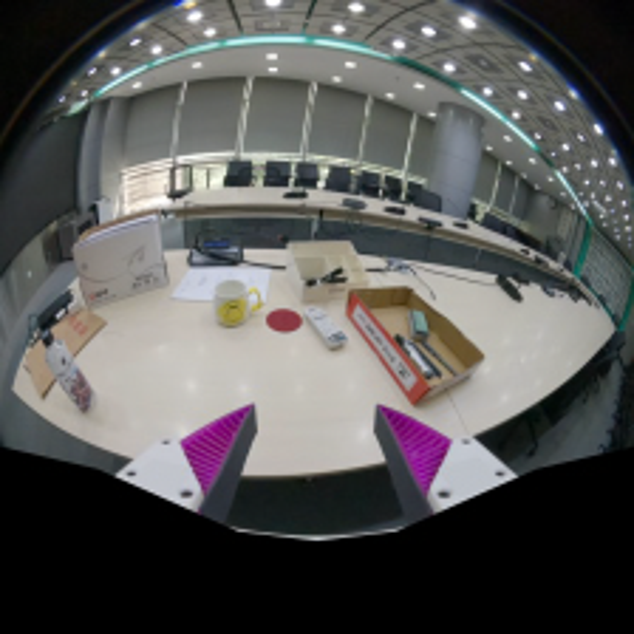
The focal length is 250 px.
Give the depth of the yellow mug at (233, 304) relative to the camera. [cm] 53.9 cm
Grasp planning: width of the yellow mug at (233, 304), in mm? 106 mm
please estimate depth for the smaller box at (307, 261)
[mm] 765 mm
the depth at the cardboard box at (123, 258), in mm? 533 mm
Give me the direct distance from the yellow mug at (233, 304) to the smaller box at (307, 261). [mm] 310 mm
